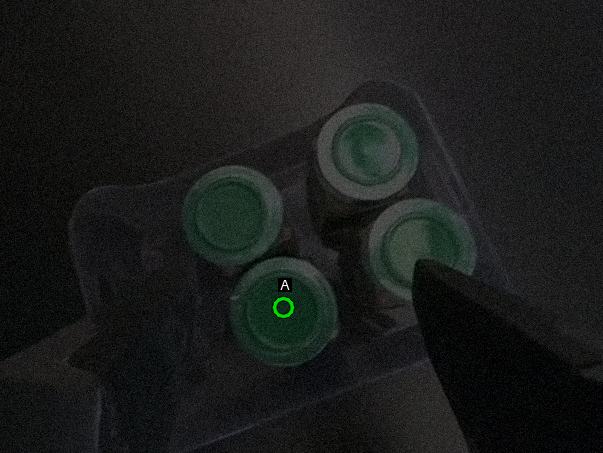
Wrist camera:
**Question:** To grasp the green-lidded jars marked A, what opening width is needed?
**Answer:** About 0.044 metres.

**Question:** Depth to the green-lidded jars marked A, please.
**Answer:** About 0.192 metres.

